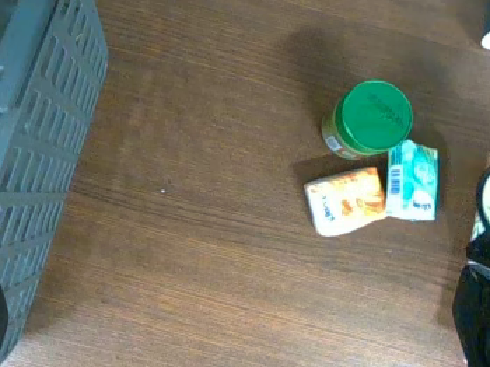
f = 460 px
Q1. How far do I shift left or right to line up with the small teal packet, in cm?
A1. That's 17.4 cm to the right.

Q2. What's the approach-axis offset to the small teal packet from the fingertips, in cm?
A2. Still 30.4 cm.

